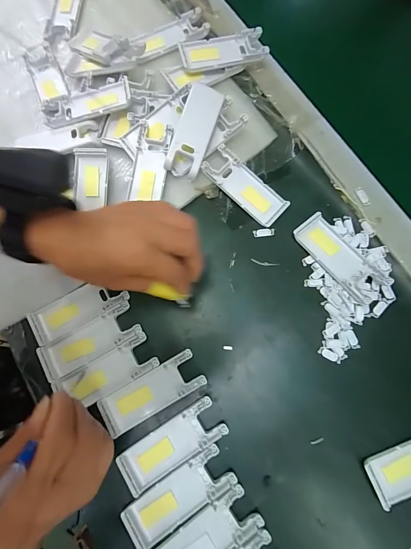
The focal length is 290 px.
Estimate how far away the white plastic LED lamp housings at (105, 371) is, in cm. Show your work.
Endpoints: (52, 389), (140, 326)
True size ≈ 11.1 cm
Size in the image = sqrt((140 - 52)^2 + (389 - 326)^2) = 108 px
Distance from the camera = focal length * true size / size in the image = 290 * 11.1 / 108 = 29.8 cm
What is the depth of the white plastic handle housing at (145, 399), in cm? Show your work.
Endpoints: (109, 434), (205, 377)
True size ≈ 11.3 cm
Size in the image = sqrt((205 - 109)^2 + (434 - 377)^2) = 112 px
Distance from the camera = focal length * true size / size in the image = 290 * 11.3 / 112 = 29.3 cm
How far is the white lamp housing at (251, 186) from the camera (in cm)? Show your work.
Endpoints: (209, 156), (278, 217)
True size ≈ 10.6 cm
Size in the image = sqrt((278 - 209)^2 + (217 - 156)^2) = 92 px
Distance from the camera = focal length * true size / size in the image = 290 * 10.6 / 92 = 33.4 cm
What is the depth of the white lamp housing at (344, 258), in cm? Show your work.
Endpoints: (300, 224), (376, 299)
True size ≈ 11.5 cm
Size in the image = sqrt((376 - 300)^2 + (299 - 224)^2) = 107 px
Distance from the camera = focal length * true size / size in the image = 290 * 11.5 / 107 = 31.2 cm
